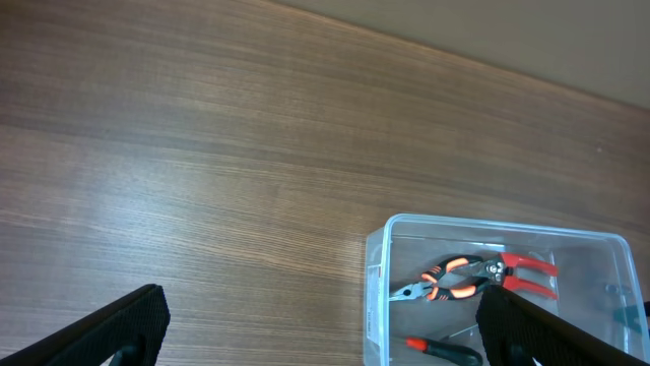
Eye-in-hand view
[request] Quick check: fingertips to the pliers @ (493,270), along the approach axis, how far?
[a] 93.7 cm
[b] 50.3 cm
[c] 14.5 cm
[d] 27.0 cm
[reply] d
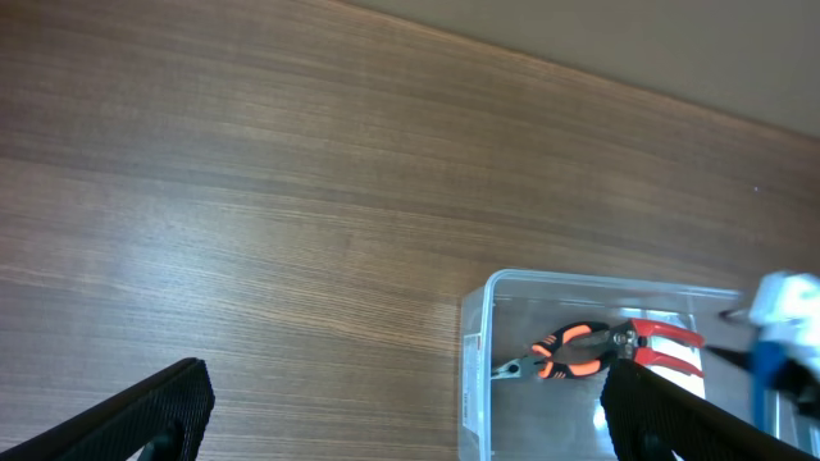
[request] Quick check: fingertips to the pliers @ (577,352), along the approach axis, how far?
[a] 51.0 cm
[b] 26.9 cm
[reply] b
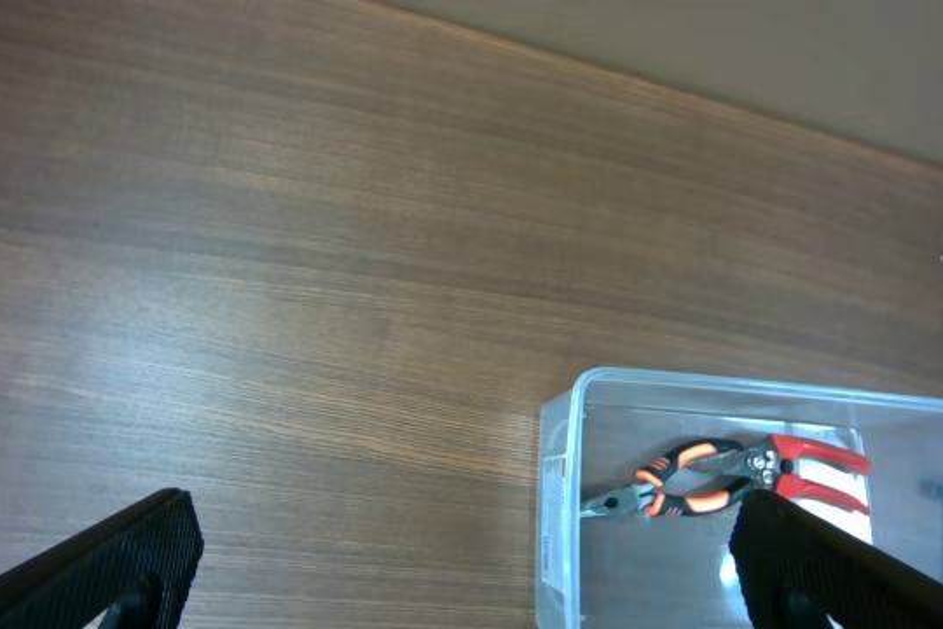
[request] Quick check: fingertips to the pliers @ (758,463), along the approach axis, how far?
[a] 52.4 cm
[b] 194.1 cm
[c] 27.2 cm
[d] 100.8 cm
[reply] c
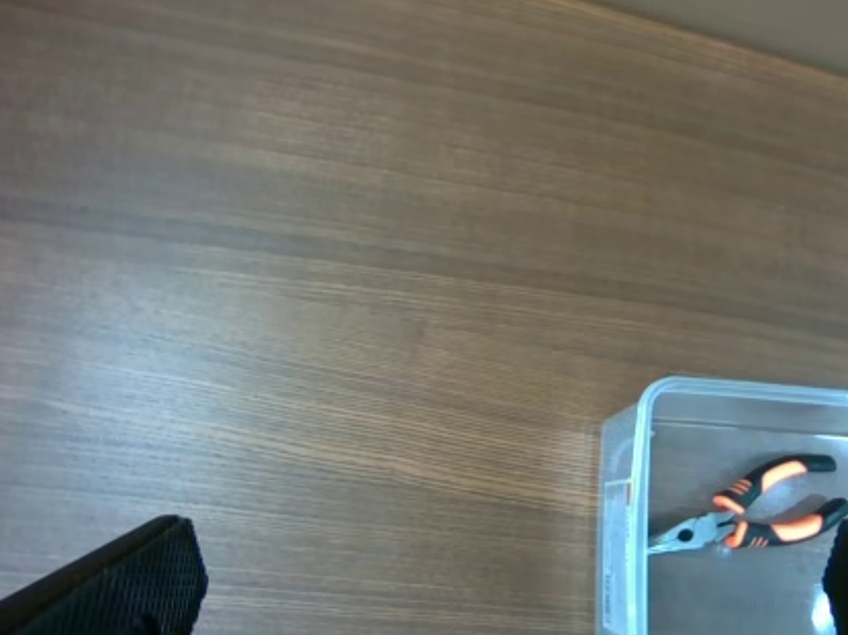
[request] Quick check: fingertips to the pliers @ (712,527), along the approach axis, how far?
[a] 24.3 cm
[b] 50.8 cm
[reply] a
